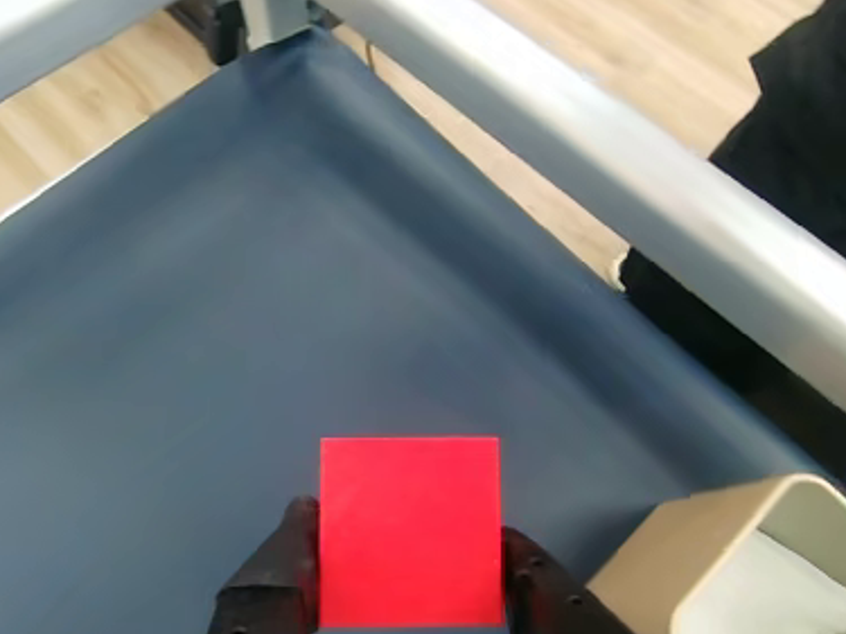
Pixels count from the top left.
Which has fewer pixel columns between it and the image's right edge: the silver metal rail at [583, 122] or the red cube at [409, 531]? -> the silver metal rail
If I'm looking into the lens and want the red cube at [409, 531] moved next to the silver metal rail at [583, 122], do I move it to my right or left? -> left
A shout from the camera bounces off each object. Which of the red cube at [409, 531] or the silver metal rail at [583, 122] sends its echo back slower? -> the silver metal rail
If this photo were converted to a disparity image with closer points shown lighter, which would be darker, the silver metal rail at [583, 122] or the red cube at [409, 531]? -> the silver metal rail
